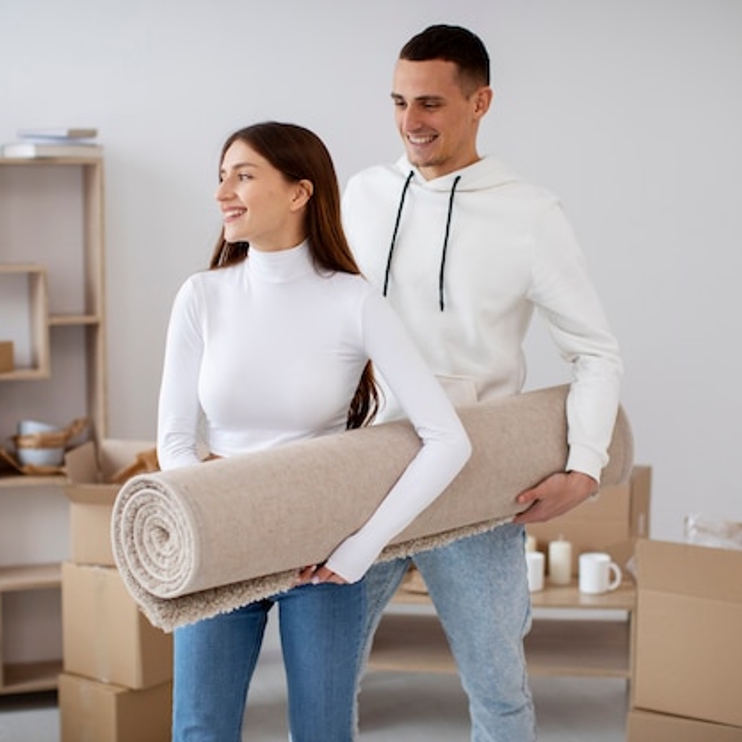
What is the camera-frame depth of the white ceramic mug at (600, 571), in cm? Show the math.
Edges: (578, 573), (622, 573)
True size across the line of sight ~ 11.6 cm
Size in the image = 622 - 578 = 44 px
Focal length ~ 1430 px
Distance = focal length * true size / size in the image = 1430 * 11.6 / 44 = 377.0 cm
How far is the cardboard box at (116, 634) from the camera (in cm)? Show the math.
Edges: (116, 570), (116, 686)
True size across the line of sight ~ 29.5 cm
Size in the image = 686 - 570 = 116 px
Distance = focal length * true size / size in the image = 1430 * 29.5 / 116 = 363.7 cm
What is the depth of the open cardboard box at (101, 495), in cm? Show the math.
Edges: (108, 439), (108, 567)
True size across the line of sight ~ 33.1 cm
Size in the image = 567 - 439 = 128 px
Distance = focal length * true size / size in the image = 1430 * 33.1 / 128 = 369.8 cm
